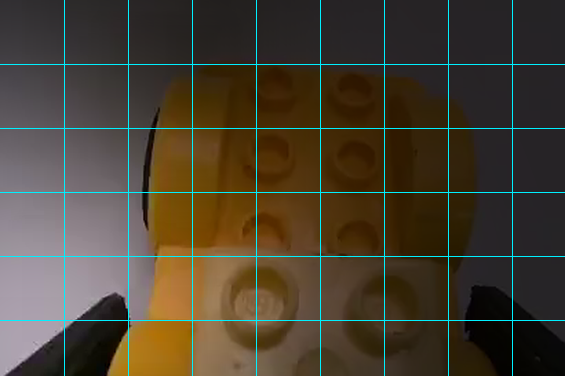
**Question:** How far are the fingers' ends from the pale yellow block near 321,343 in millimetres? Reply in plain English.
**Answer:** Straight-line range from the fingertips to the pale yellow block near 321,343: 27mm.

